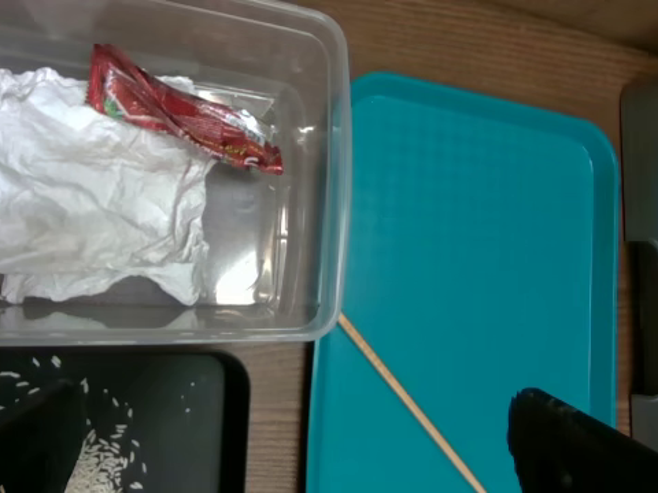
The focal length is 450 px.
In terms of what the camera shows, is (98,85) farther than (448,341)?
No

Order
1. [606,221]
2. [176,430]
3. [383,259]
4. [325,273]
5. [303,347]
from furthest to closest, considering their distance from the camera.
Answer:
[606,221] > [383,259] > [303,347] > [176,430] > [325,273]

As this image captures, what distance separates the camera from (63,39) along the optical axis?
27.8 centimetres

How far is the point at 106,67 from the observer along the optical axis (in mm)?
264

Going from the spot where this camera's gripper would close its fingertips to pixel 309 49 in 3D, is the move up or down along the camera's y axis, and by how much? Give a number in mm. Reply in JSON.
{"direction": "up", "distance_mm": 154}

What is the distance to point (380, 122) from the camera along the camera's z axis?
38.0 cm

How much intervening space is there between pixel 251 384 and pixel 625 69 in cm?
50.8

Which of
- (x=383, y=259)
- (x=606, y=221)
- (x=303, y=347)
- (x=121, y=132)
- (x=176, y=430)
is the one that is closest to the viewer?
(x=121, y=132)

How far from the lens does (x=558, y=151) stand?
1.474ft

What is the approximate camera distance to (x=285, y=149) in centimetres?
34.3

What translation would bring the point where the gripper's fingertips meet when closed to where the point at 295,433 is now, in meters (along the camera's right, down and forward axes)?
(-0.018, 0.107, 0.239)

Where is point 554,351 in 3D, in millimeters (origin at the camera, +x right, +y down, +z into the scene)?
(210, 98, 428)

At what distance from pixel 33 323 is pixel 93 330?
5.5cm

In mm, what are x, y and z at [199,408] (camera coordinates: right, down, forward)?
(-92, 115, 308)

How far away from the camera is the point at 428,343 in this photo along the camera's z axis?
1.247 ft

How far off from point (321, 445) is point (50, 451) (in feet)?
0.940

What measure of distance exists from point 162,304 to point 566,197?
0.387 meters

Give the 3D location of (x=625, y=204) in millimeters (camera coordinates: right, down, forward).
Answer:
(308, -43, 481)

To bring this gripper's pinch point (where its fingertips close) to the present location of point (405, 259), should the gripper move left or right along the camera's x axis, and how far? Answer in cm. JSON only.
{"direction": "right", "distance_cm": 7.0}

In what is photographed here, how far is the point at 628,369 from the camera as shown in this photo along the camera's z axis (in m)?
0.464

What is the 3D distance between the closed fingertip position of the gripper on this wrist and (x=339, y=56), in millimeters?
213

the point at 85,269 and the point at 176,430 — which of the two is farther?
the point at 176,430

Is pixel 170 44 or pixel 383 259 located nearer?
pixel 170 44

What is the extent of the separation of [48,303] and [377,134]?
276 millimetres

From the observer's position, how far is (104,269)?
27.1cm

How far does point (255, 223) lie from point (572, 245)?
0.313m

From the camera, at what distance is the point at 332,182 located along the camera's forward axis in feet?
0.828
